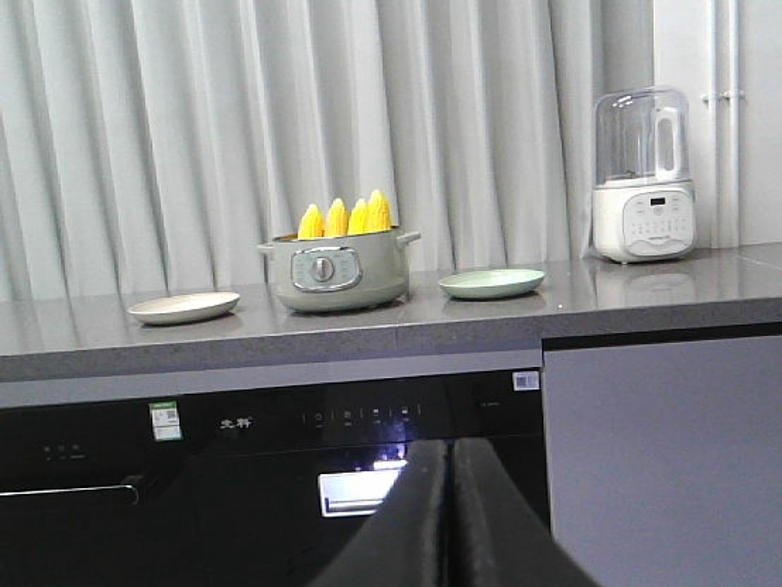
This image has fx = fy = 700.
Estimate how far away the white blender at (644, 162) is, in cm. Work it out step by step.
Real size ≈ 35.2 cm
Opposite edges: (644, 89), (644, 260)
Apparent size = 260 - 89 = 171 px
Distance from the camera = focal length * real size / apparent size = 700 * 35.2 / 171 = 144.1 cm
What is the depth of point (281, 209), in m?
1.693
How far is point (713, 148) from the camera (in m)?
1.521
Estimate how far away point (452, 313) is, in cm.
115.3
